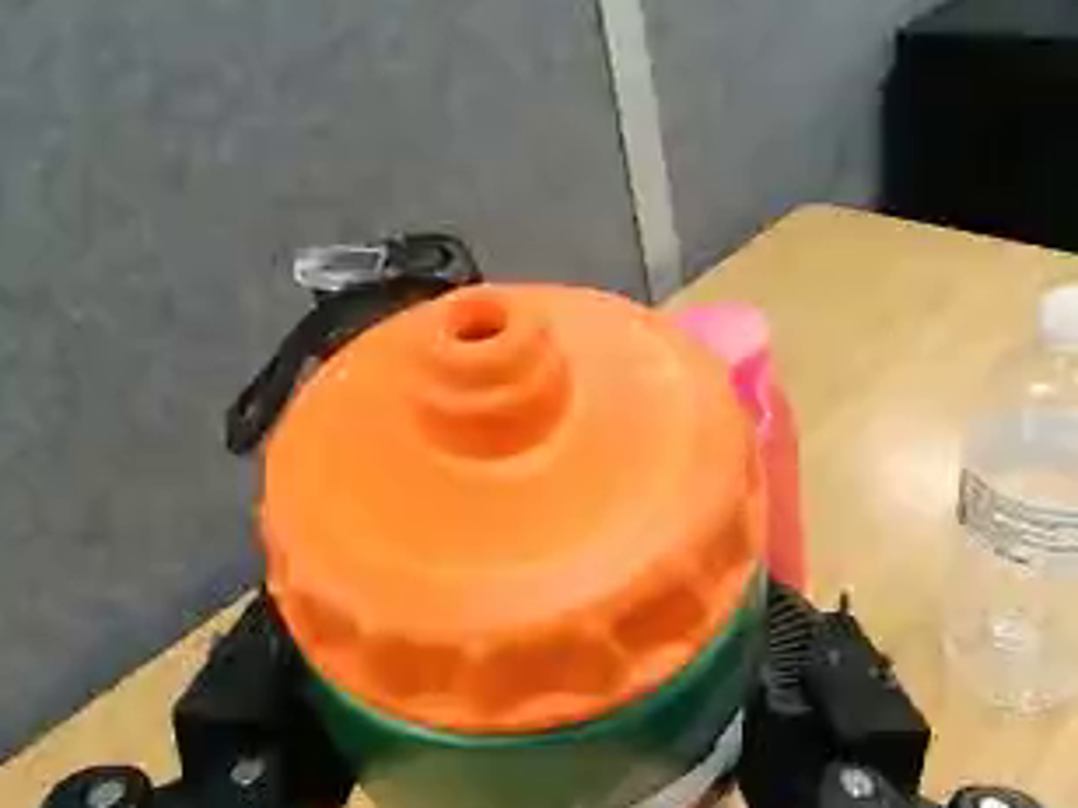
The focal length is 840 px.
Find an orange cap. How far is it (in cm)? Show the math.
Position in the image: (512, 498)
Edge pixels: (260, 508), (761, 508)
Size in the image = 761 − 260 = 501 px
Physical size ≈ 6.1 cm
Distance = focal length × physical size / size in the image = 840 × 6.1 / 501 = 10.2 cm
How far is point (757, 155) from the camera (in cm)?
78.5
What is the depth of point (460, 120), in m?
0.573
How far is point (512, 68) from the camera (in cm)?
58.5
